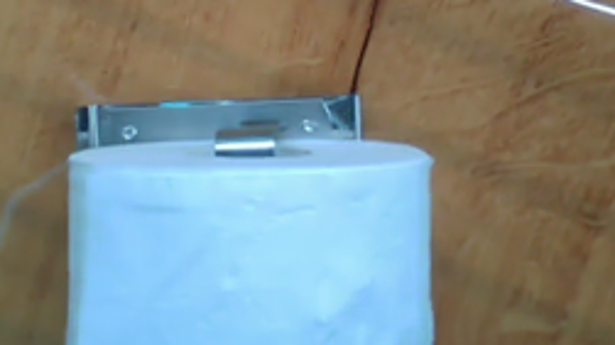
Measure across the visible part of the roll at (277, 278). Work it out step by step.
Physical span: about 10.0 cm
Edge pixels: (70, 282), (430, 276)
Span in the image = sqrt((430 - 70)^2 + (282 - 276)^2) = 360 px
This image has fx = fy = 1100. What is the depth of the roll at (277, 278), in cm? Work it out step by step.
Distance from the camera = focal length * physical span / span in the image = 1100 * 10.0 / 360 = 30.6 cm
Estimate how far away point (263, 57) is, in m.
0.40
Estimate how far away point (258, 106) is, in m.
0.39
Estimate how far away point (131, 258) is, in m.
0.29
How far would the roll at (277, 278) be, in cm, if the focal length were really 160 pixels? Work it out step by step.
Distance from the camera = focal length * physical span / span in the image = 160 * 10.0 / 360 = 4.4 cm
